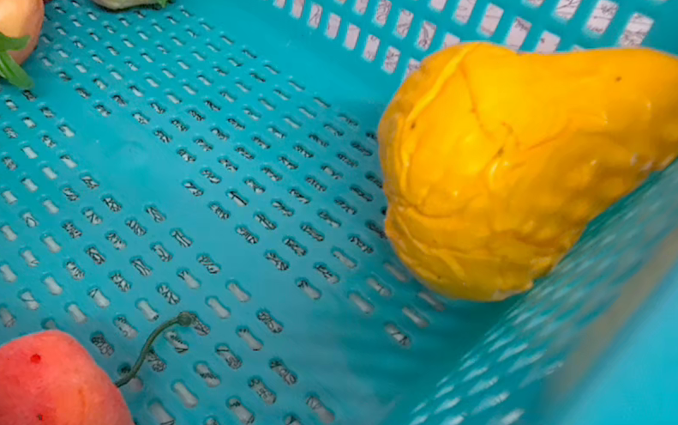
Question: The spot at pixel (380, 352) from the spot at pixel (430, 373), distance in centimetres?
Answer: 1.6 cm.

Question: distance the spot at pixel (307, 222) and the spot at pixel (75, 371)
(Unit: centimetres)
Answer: 10.8 cm.

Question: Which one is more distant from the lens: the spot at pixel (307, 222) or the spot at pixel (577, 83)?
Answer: The spot at pixel (307, 222).

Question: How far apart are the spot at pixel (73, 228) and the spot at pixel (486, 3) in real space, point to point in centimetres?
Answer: 16.5 cm.

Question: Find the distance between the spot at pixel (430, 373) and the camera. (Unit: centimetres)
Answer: 17.6 cm.

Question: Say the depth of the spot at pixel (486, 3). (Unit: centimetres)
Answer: 22.7 cm.

